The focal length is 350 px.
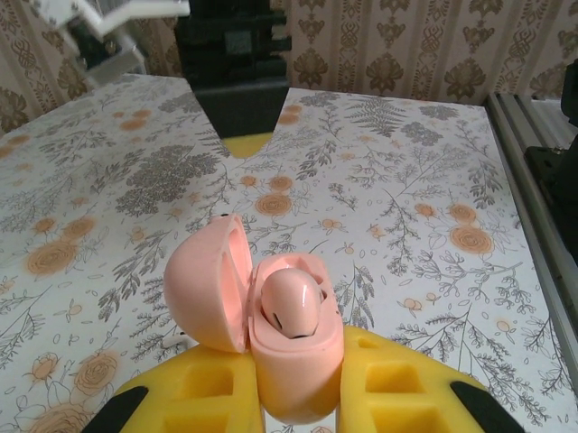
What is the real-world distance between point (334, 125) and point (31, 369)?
452mm

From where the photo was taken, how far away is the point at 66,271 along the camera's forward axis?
0.32m

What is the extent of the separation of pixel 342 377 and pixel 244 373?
18mm

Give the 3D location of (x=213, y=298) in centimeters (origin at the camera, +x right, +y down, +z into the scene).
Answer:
(-1.4, 1.5, 6.4)

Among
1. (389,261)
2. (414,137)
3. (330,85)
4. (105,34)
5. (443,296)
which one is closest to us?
(105,34)

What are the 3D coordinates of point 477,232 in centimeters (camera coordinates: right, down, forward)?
(18.4, 1.5, 34.8)

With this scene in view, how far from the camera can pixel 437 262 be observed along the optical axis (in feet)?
1.05

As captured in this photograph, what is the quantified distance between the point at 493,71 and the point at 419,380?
27.16 inches

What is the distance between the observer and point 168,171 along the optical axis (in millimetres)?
441

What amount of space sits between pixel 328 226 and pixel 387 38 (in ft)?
1.41

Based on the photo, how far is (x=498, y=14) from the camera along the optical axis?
55.2cm

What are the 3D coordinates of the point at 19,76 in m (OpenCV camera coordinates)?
(-0.433, -0.224, 0.554)

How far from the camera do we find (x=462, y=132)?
51.4 centimetres

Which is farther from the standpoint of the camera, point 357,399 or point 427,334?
point 427,334

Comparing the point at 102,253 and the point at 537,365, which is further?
the point at 102,253

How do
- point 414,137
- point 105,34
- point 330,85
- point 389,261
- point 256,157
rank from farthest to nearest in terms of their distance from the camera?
1. point 330,85
2. point 414,137
3. point 256,157
4. point 389,261
5. point 105,34

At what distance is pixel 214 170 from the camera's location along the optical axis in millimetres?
442

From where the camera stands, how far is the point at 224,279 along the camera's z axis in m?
0.07

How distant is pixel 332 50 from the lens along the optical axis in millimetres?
647

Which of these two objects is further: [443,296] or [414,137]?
[414,137]

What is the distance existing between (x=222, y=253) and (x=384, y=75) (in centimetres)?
66.5

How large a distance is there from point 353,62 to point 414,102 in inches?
5.59

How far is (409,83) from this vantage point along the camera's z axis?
0.65m
